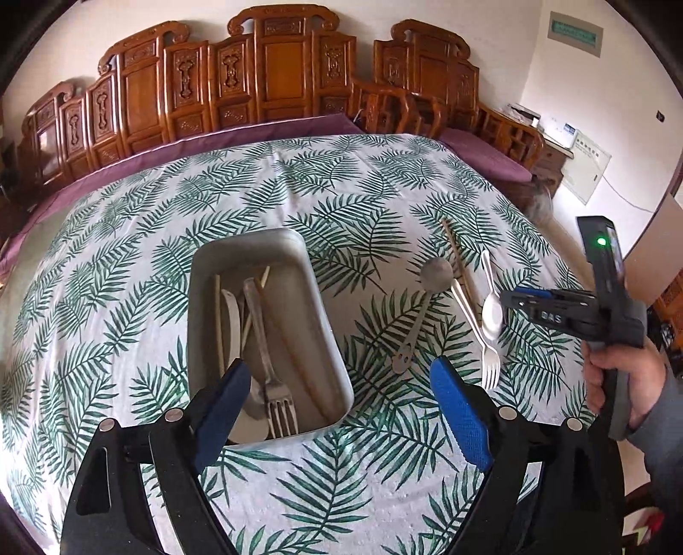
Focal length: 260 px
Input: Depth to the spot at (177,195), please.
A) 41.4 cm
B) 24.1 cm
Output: A
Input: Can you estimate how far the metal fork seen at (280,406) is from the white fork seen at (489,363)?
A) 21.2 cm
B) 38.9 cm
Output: A
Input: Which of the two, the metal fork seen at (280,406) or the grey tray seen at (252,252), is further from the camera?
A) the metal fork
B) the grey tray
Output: B
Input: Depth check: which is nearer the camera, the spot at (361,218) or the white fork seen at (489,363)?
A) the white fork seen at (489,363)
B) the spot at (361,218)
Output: A
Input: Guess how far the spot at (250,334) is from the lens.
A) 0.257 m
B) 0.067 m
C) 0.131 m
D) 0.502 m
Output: A
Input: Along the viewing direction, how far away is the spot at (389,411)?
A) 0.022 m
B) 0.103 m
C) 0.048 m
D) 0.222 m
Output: D
